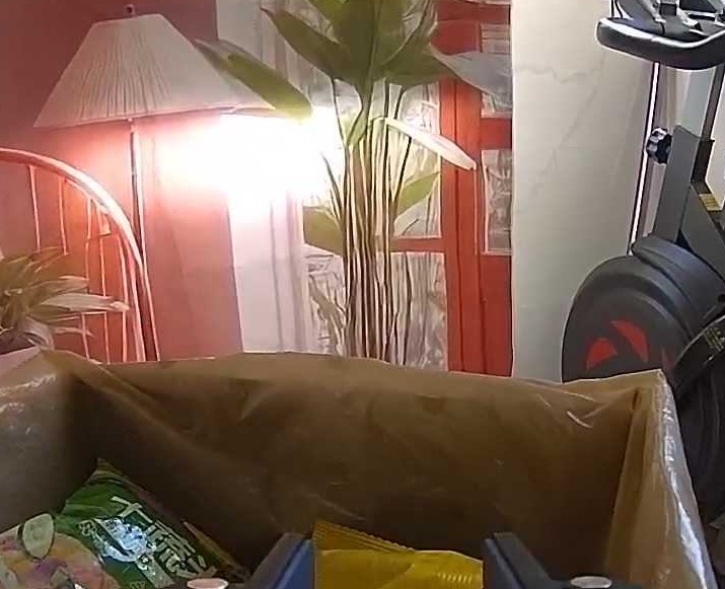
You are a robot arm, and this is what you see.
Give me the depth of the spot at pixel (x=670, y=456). 22.8 cm.
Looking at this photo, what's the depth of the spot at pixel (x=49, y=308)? 88.5 cm.
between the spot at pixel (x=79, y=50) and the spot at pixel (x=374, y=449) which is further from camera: The spot at pixel (x=79, y=50).
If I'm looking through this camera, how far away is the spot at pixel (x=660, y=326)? 113.2 cm.
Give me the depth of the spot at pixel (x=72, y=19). 80.1 cm.
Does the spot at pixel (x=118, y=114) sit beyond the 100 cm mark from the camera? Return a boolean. False
